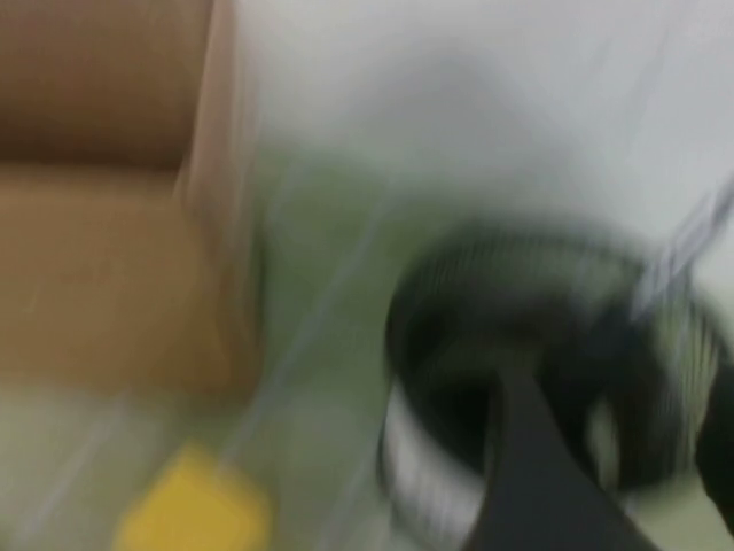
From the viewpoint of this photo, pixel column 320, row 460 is 28.3 cm away.
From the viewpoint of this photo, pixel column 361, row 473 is 28.4 cm away.
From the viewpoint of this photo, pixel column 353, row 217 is 35.8 cm away.
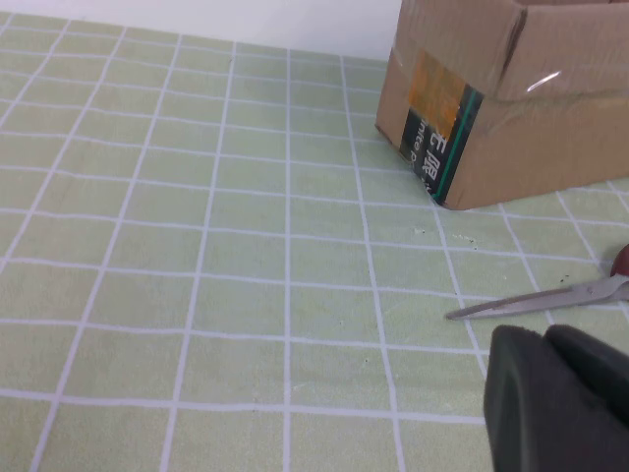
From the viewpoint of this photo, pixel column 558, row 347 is 9.9 cm away.
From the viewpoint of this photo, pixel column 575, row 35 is 32.0 cm away.
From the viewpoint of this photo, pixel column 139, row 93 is 45.2 cm away.
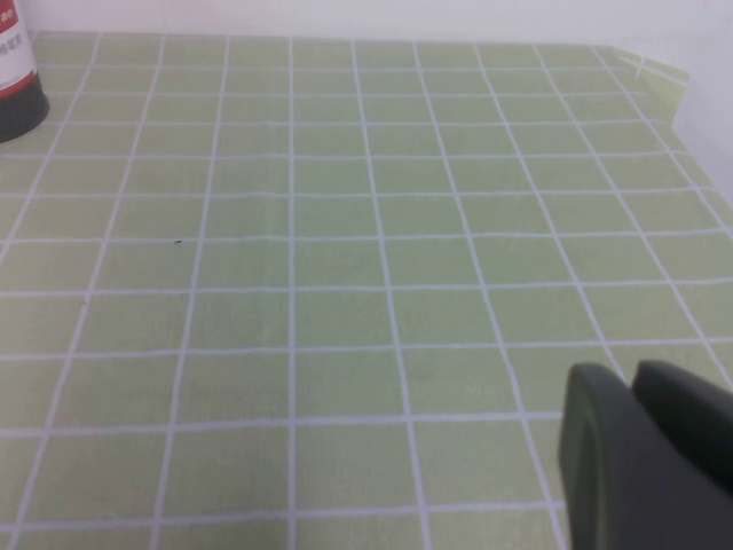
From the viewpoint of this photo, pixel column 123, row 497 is 26.8 cm away.
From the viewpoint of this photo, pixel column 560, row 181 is 44.1 cm away.
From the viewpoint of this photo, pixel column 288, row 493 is 27.2 cm away.
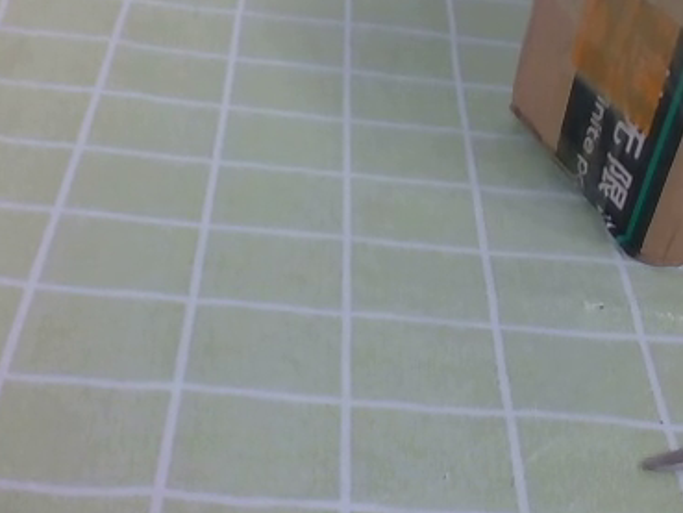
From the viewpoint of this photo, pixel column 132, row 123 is 42.6 cm away.
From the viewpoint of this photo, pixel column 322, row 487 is 29.3 cm away.
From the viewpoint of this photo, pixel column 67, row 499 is 28.3 cm away.
